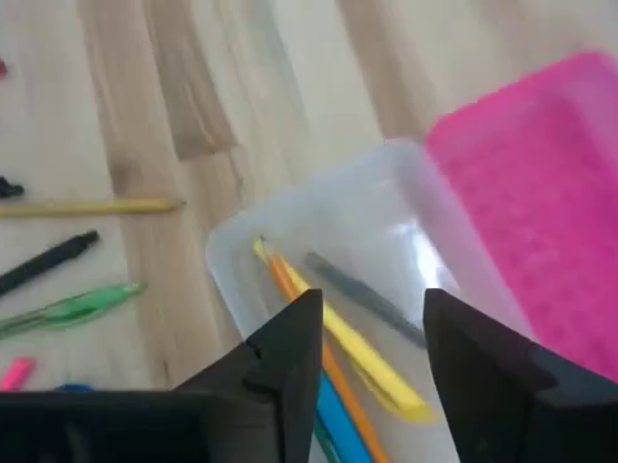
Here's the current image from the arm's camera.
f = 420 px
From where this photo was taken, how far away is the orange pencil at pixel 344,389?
It's about 224 millimeters away.
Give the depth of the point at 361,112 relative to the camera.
275 millimeters.
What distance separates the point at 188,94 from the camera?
It's 284 millimeters away.
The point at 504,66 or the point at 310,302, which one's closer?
The point at 310,302 is closer.
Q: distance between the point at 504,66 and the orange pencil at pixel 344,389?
Around 236 millimeters, point to point.
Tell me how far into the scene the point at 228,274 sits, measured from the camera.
254 millimeters, roughly.
